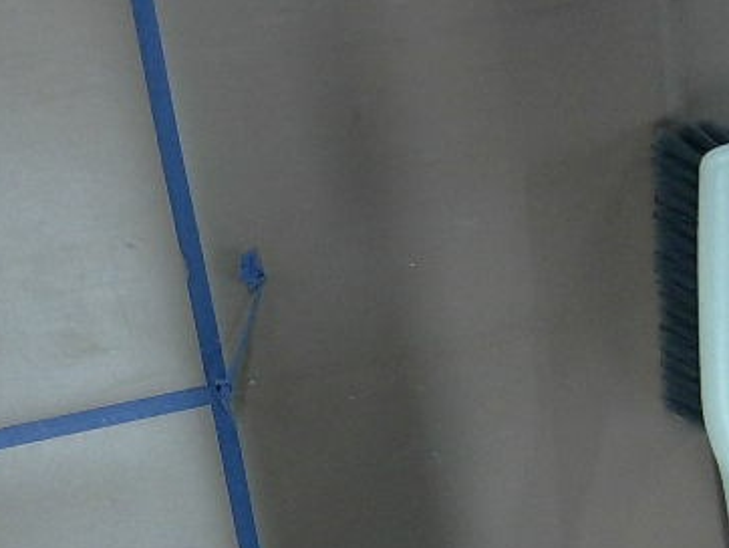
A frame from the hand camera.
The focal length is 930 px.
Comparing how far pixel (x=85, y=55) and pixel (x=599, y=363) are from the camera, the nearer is pixel (x=85, y=55).
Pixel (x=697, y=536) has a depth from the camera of 50.8 cm.
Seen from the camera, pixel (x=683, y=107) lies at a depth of 46.0 cm.
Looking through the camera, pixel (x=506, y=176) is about 45.2 cm away.
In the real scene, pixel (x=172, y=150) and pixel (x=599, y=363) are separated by 23.7 cm, point to point.
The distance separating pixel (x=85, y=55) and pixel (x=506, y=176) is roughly 20.4 cm.
